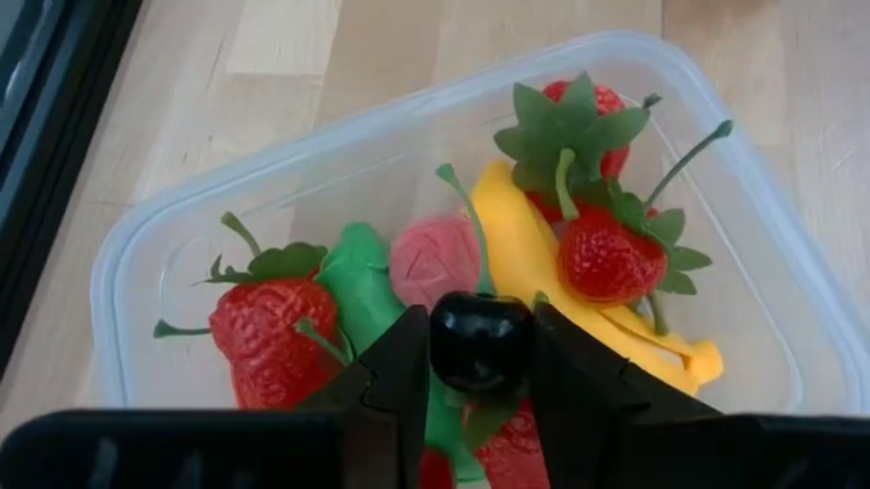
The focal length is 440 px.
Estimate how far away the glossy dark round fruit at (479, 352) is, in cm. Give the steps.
Physical size ≈ 2.1 cm
Endpoints: (476, 393), (484, 295)
Size in pixels = √((484 − 476)² + (393 − 295)²) = 98 px
Depth = focal length × physical size ÷ size in pixels = 440 × 2.1 ÷ 98 = 9.4 cm
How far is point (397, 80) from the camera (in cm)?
18.7
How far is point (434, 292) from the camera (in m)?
0.11
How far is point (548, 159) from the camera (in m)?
0.12
